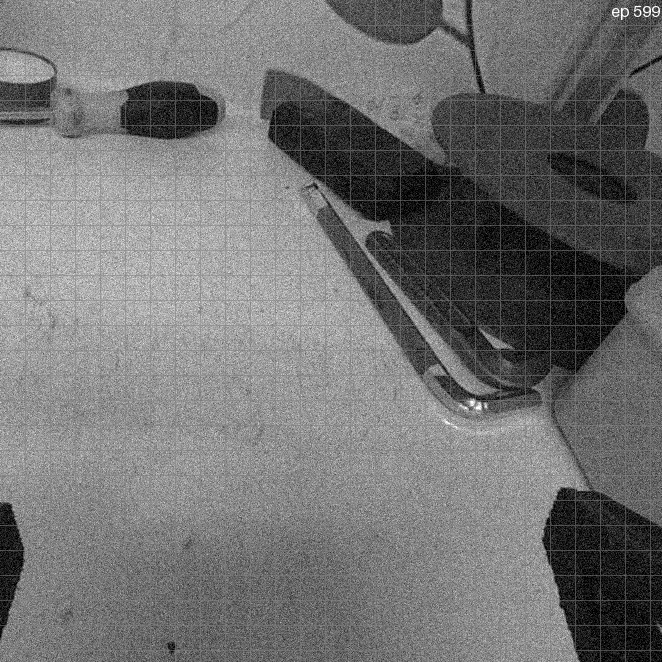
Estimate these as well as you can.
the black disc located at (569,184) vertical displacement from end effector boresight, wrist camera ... 0.012 metres up
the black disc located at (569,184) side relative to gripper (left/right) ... Right
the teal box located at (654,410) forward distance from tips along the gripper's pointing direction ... 0.106 metres
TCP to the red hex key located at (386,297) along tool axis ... 0.195 metres
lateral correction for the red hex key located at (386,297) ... Right
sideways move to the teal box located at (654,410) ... 0.146 metres to the right
